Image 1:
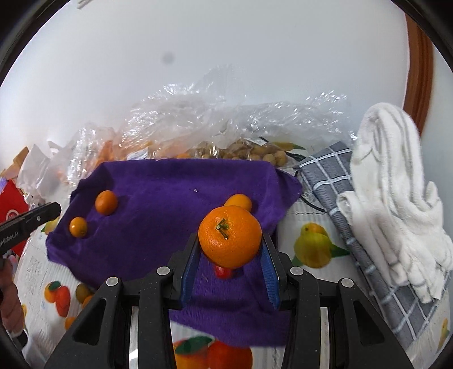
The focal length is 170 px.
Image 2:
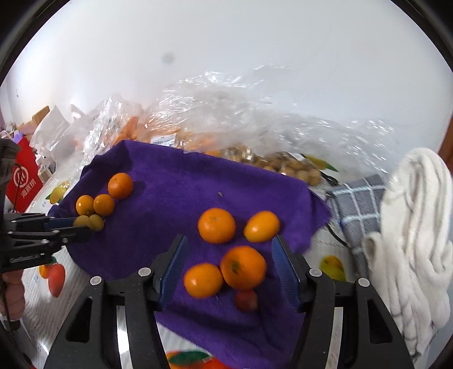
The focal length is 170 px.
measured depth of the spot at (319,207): 21.7 cm
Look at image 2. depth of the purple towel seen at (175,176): 26.2 cm
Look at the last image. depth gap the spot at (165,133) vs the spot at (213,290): 14.3 cm
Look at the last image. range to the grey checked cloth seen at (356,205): 19.1 cm
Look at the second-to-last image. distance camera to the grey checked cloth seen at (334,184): 20.9 cm
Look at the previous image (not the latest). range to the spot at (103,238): 20.2 cm
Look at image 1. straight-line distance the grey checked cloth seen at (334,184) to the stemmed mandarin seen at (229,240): 18.6 cm
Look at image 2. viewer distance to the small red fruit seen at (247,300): 13.4 cm
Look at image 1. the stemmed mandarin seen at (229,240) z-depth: 9.6 cm
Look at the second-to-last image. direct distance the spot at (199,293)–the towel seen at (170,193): 15.9 cm
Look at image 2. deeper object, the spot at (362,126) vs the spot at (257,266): the spot at (362,126)
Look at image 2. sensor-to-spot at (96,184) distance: 23.1 cm
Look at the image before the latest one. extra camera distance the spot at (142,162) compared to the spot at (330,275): 11.6 cm
